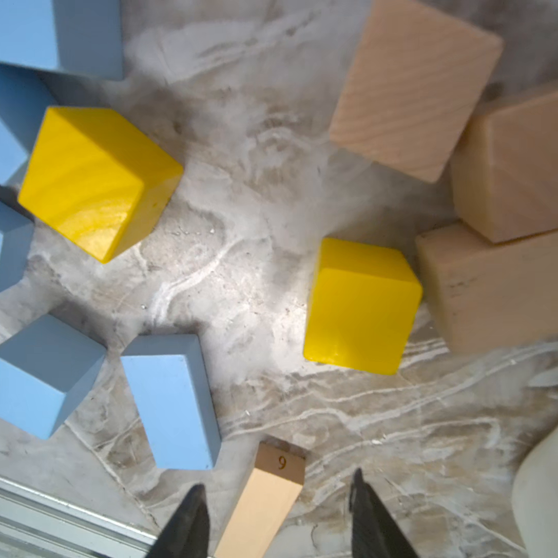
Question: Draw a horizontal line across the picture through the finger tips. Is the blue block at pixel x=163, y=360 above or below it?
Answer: above

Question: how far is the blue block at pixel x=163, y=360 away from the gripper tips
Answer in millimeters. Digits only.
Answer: 70

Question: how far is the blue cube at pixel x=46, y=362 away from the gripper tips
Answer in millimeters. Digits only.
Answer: 106

